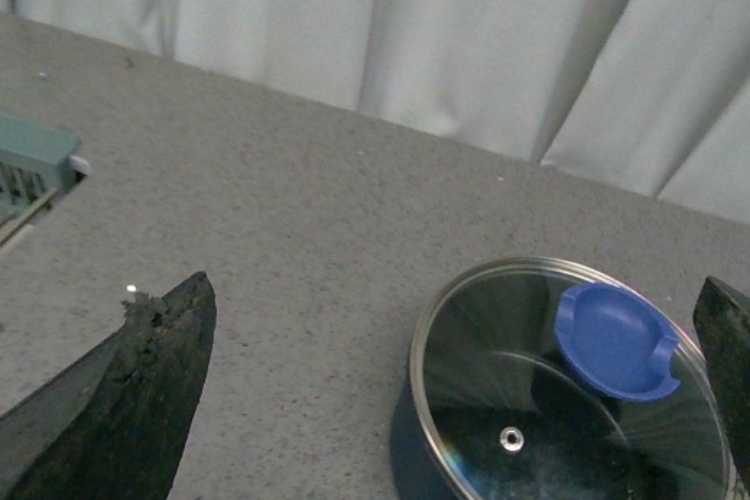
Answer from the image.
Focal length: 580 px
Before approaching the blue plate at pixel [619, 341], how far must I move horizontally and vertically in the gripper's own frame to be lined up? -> Move the gripper 9.3 cm right and 12.7 cm down.
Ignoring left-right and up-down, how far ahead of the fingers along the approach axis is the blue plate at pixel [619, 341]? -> About 11.7 cm along the axis.
